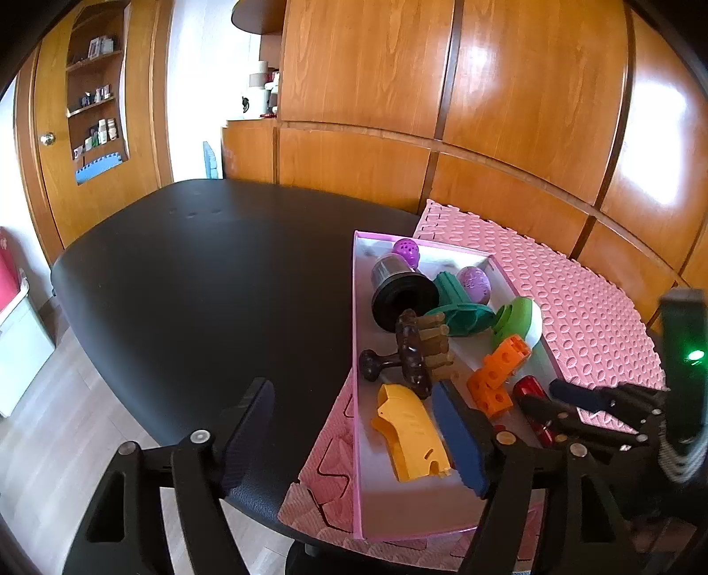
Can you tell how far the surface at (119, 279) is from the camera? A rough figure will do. 0.32 meters
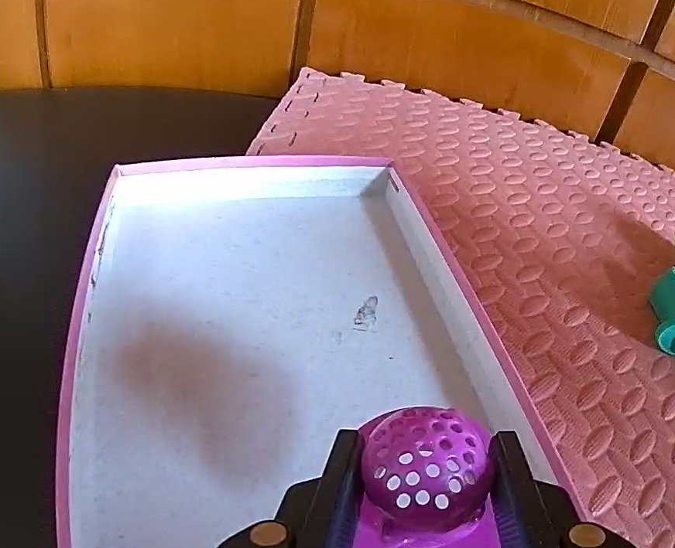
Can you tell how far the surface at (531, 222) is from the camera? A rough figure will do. 0.35 meters
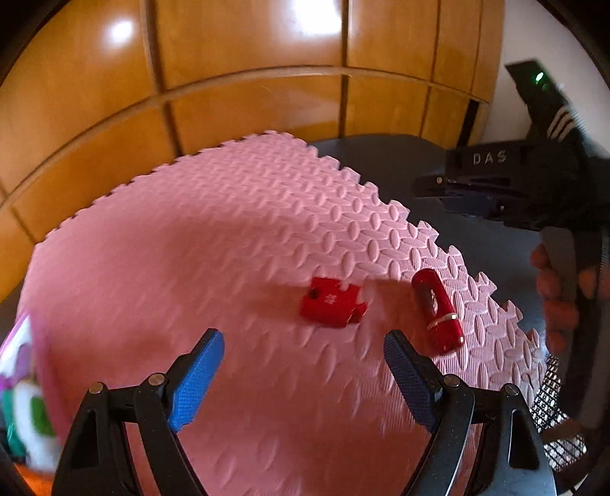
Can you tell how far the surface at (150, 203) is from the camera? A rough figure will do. 0.27 meters
